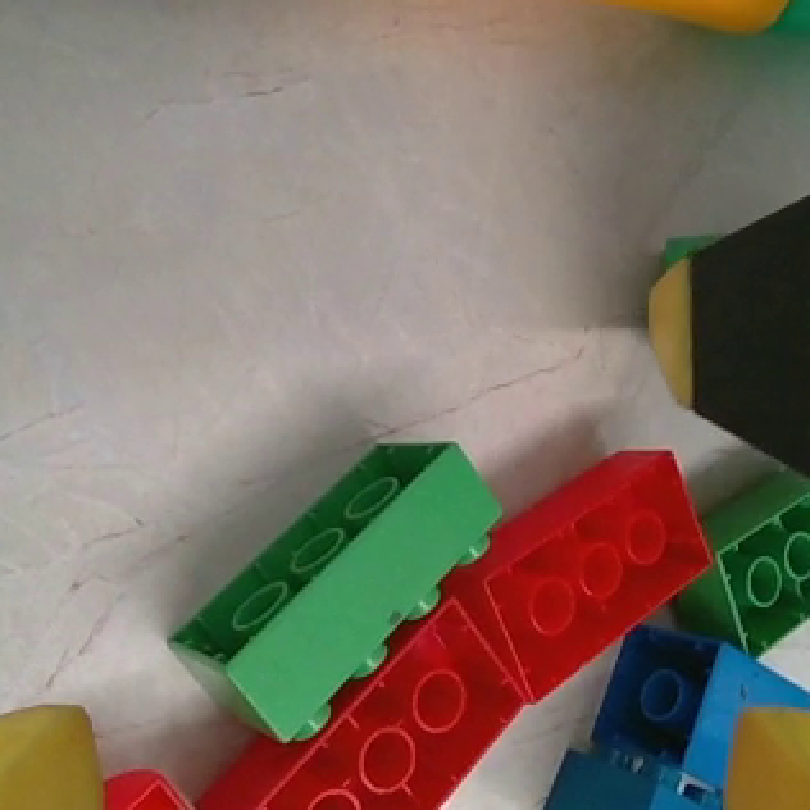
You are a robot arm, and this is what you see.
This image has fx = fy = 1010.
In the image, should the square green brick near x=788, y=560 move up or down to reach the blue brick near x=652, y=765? down
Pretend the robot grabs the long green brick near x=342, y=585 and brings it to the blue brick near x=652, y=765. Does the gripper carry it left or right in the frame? right
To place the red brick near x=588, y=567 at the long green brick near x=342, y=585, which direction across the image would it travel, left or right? left
